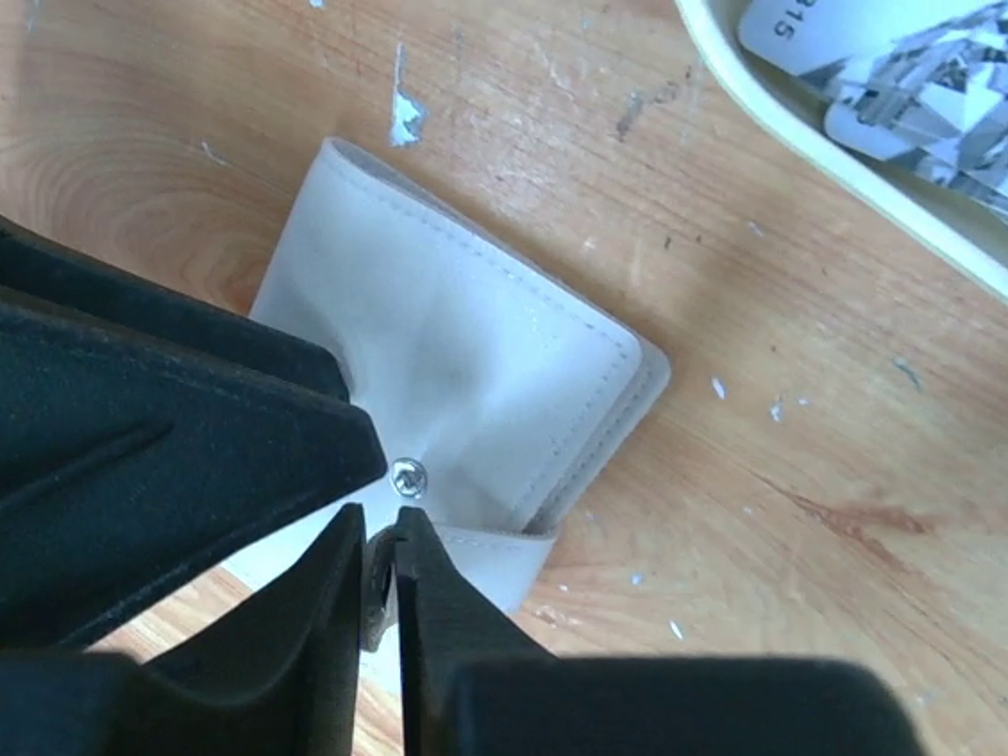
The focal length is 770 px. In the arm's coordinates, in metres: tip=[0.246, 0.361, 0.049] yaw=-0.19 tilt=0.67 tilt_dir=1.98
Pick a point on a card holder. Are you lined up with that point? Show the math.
Card holder: at (503, 379)
Going straight down, the gripper lands at: (383, 525)
Offset right in the image ≈ 0.017 m
Offset up in the image ≈ 0.027 m
Image right, in the arm's axes = (cos(yaw), sin(yaw)) = (cos(-0.19), sin(-0.19)) = (0.982, -0.189)
Image up, in the arm's axes = (-sin(yaw), cos(yaw)) = (0.189, 0.982)
Move = offset right × image right + offset up × image up = 0.017 × (0.982, -0.189) + 0.027 × (0.189, 0.982) = (0.022, 0.023) m
New position = tip + move = (0.246, 0.361) + (0.022, 0.023) = (0.268, 0.384) m
Length of the move = √(0.022² + 0.023²) = 0.032 m
Lined up (within 0.02 m)? 0.032 ≥ 0.02, so no
